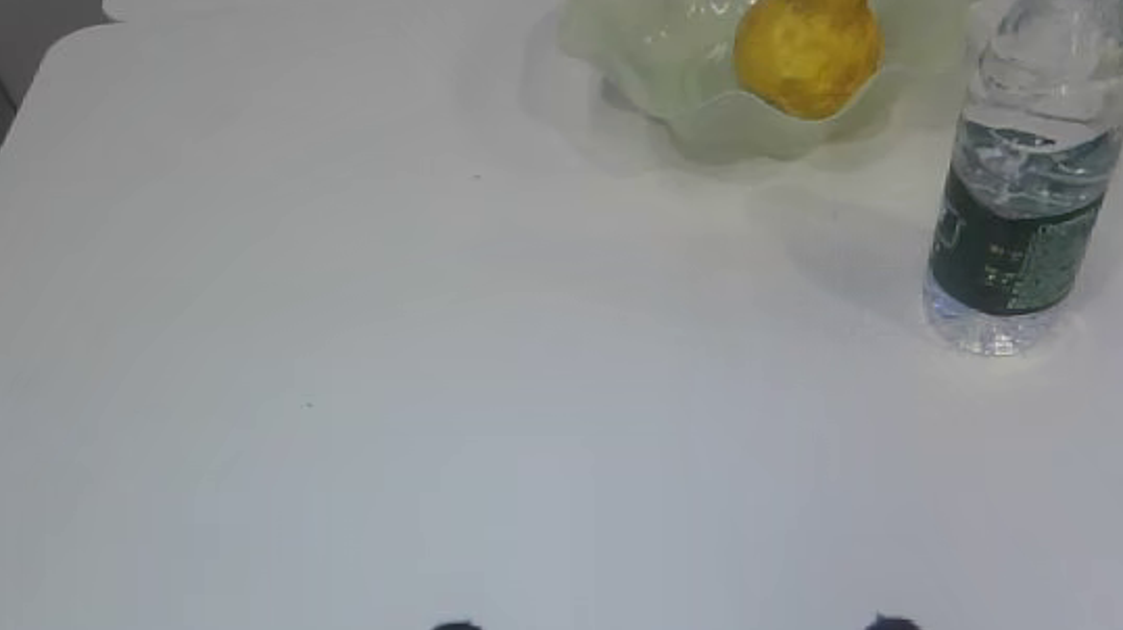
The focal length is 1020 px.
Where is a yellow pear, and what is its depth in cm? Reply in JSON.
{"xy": [810, 40], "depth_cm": 49.0}
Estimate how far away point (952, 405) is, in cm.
41.6
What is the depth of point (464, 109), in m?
0.557
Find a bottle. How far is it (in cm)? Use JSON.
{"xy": [1038, 144], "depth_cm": 35.2}
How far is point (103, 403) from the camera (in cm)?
44.1
